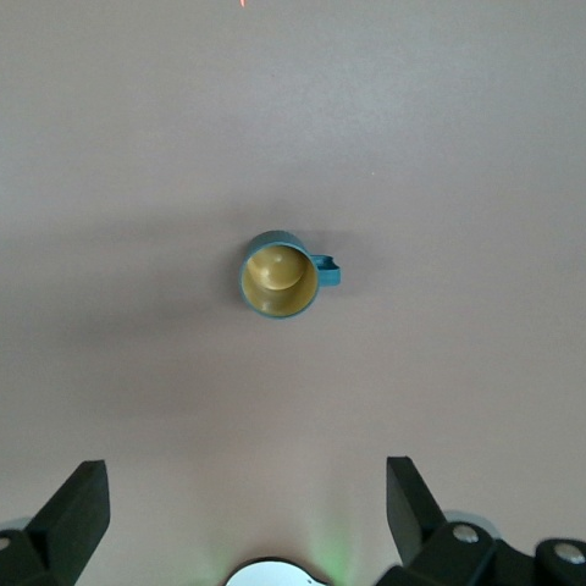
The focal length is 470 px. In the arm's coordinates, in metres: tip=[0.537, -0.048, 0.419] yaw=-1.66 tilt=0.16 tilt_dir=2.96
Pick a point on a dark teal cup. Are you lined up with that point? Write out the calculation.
Dark teal cup: at (281, 275)
Spot straight below the gripper: (270, 250)
Error right in the picture ≈ 0.012 m
Error up in the picture ≈ -0.031 m
Picture right, in the arm's axes = (cos(yaw), sin(yaw)) = (cos(-1.66), sin(-1.66)) = (-0.089, -0.996)
Picture up, in the arm's axes = (-sin(yaw), cos(yaw)) = (0.996, -0.089)
Move = error right * picture right + error up * picture up = 0.012 * (-0.089, -0.996) + (-0.031) * (0.996, -0.089) = (-0.032, -0.009) m
Goal = tip + move = (0.537, -0.048) + (-0.032, -0.009) = (0.505, -0.057) m
Distance to move = sqrt((-0.032)^2 + (-0.009)^2) = 0.033 m
Lined up (within 0.02 m)? 0.033 >= 0.02, so no
